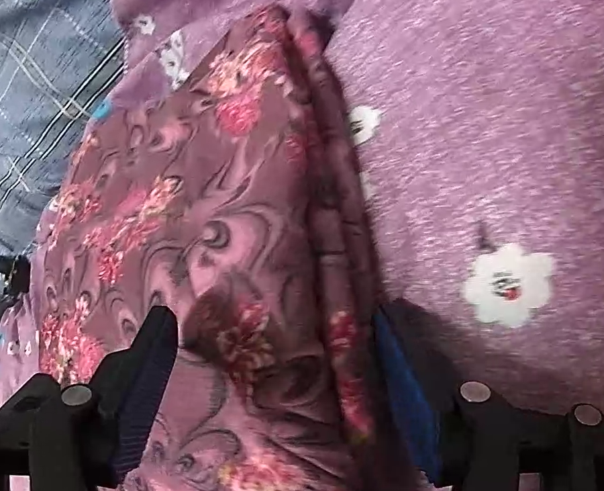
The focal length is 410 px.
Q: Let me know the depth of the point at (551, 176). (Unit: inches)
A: 3.8 in.
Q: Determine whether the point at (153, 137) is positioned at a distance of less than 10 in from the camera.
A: Yes.
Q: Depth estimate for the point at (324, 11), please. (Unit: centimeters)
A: 17.8 cm.
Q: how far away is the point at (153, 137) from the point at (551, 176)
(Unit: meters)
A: 0.201 m.
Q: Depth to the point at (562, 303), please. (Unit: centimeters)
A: 8.9 cm.
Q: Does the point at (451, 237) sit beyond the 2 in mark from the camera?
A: Yes.
